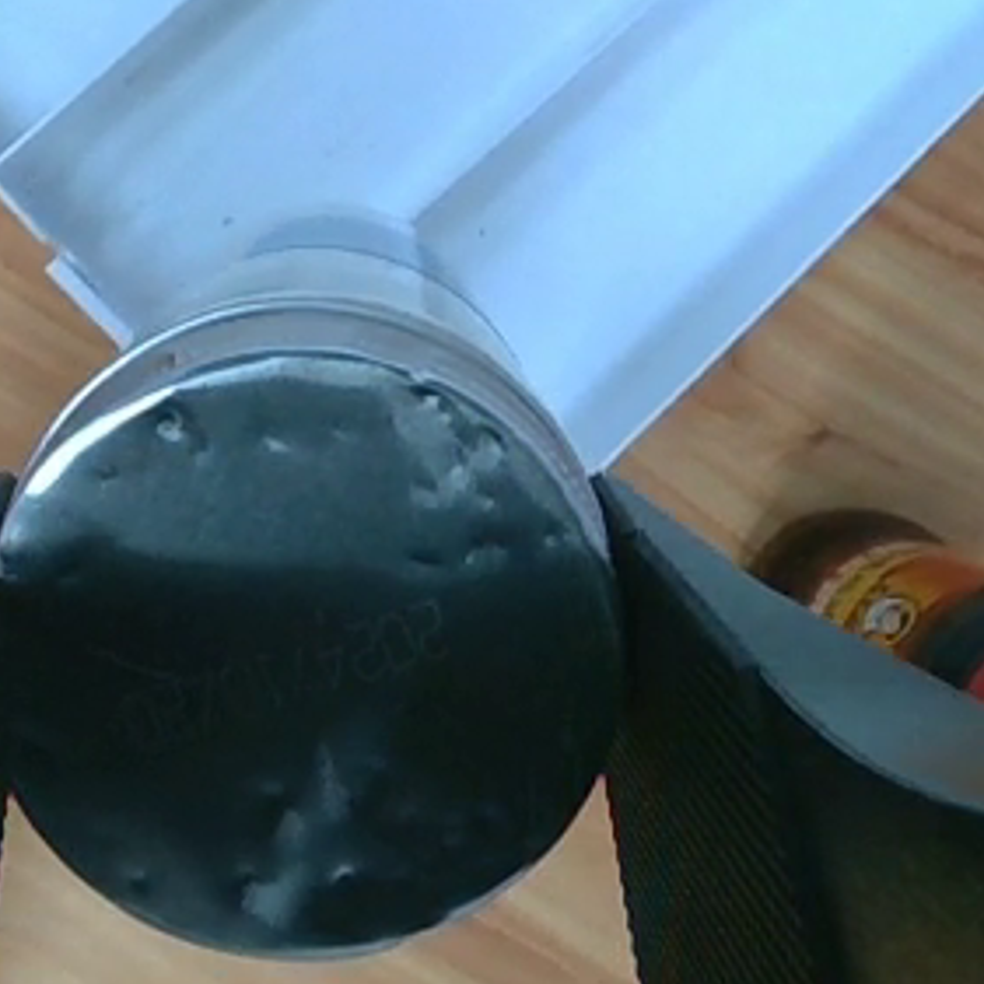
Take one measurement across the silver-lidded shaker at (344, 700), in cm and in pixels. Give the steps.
Physical size ~ 5.5 cm
Edges: (119, 362), (478, 901)
Size in pixels = sqrt((478 - 119)**2 + (901 - 362)**2) = 648 px
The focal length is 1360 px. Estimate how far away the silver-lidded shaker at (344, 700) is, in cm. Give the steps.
Distance = focal length * physical size / size in pixels = 1360 * 5.5 / 648 = 11.5 cm
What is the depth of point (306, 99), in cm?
37.7
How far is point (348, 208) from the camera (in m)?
0.379
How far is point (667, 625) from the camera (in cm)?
10.4
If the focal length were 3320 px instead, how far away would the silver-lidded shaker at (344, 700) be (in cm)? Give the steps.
Distance = focal length * physical size / size in pixels = 3320 * 5.5 / 648 = 28.2 cm
